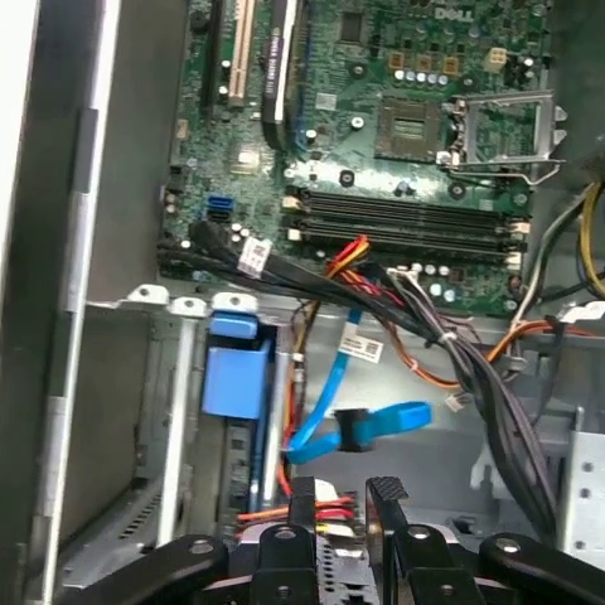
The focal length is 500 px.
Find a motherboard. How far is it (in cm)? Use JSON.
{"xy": [391, 120], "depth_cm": 33.8}
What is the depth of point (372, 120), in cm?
33.9
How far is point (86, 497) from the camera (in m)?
0.253
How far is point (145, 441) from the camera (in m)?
0.346
